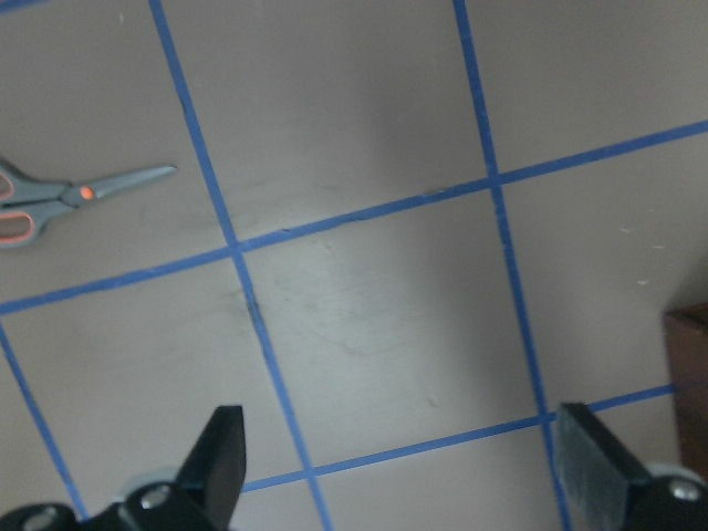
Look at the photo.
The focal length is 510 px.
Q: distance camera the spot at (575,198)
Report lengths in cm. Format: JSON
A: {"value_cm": 45.1}
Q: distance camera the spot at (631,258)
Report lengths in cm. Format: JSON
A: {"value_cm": 46.1}
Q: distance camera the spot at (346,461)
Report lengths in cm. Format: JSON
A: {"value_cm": 49.9}
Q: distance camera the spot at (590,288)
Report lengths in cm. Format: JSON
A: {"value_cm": 46.6}
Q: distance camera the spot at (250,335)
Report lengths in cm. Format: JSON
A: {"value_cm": 47.4}
